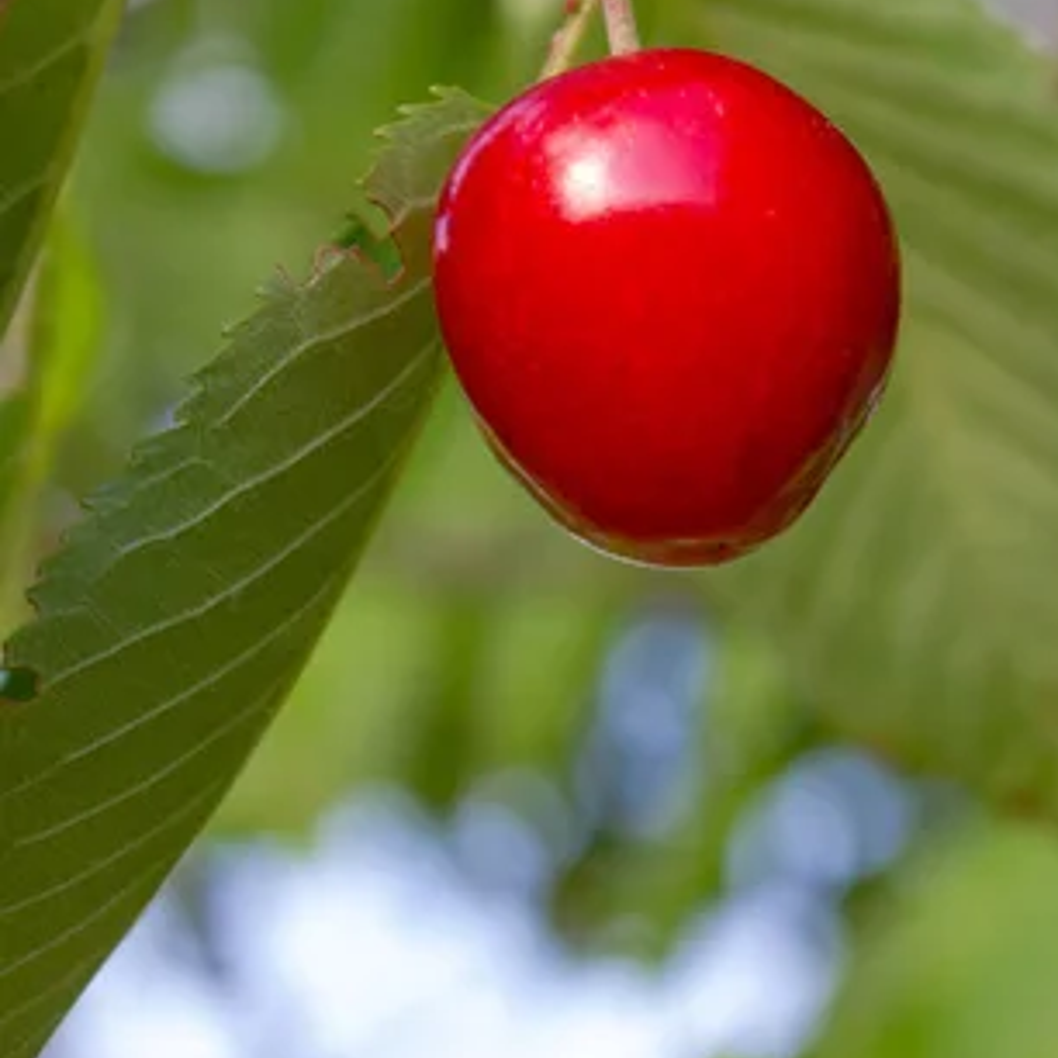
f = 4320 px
- What's the distance from my viewpoint to the spot at (x=67, y=84)?
- 7.1 in.
- For this image, determine the depth of the red cherry at (x=669, y=299).
- 6.3 in.
- dist the red cherry at (x=669, y=299) to the spot at (x=734, y=468)?
- 0.3 in.
- How far does the spot at (x=29, y=57) sit from the spot at (x=133, y=648)?
- 1.0 in.
- Does the spot at (x=29, y=57) sit beyond the 3.8 in mark from the camera?
- Yes.
- Give the depth of the spot at (x=734, y=468) relative to the camera.
- 6.4 in.
- Find the depth of the spot at (x=133, y=648).
- 6.8 in.
